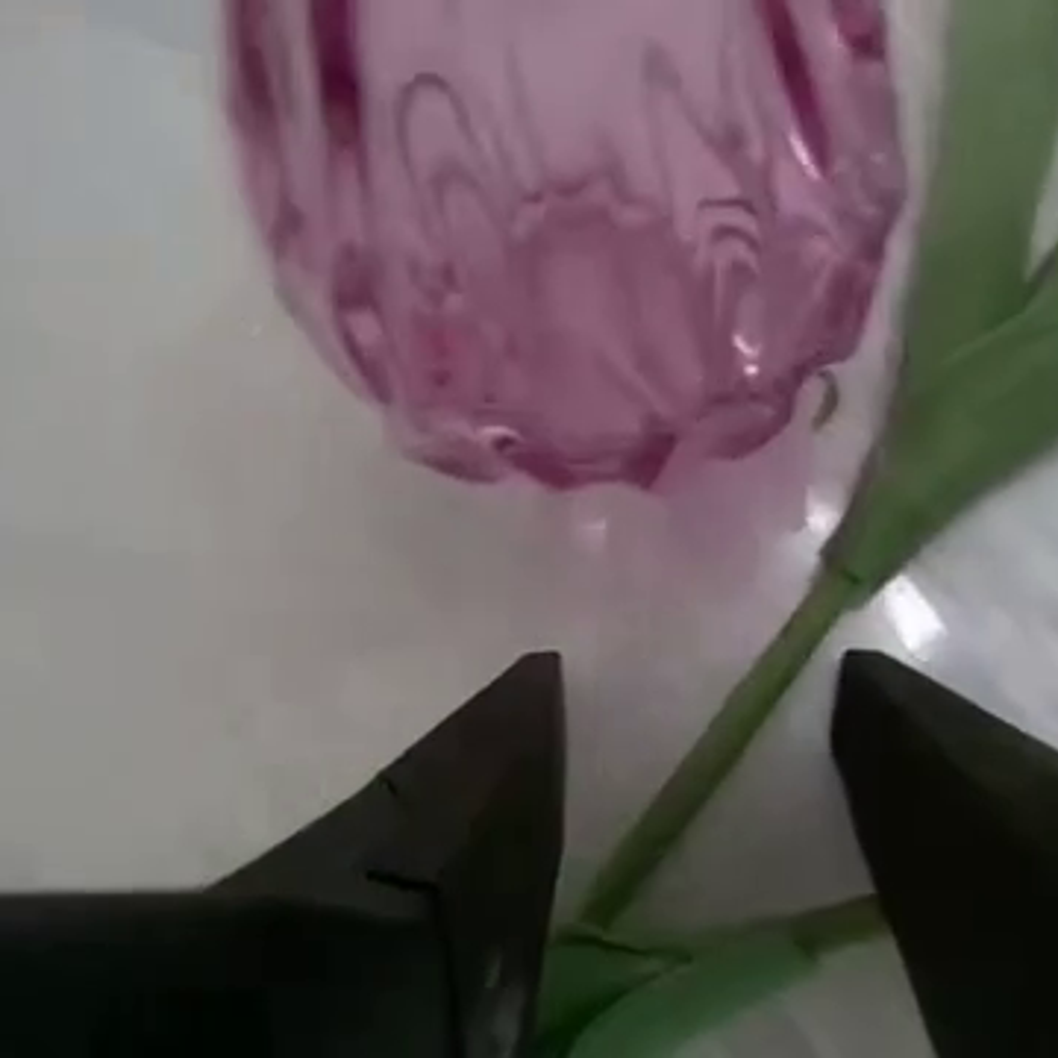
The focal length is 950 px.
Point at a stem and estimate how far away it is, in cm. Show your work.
Position in the image: (683, 794)
Edges: (589, 922), (843, 579)
Span in the image = √((843 - 589)² + (922 - 579)²) = 427 px
True span ≈ 4.5 cm
Distance from the camera = focal length × true span / span in the image = 950 × 4.5 / 427 = 10.0 cm
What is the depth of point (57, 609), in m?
0.115
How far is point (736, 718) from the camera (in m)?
0.102
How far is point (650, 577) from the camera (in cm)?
10.7
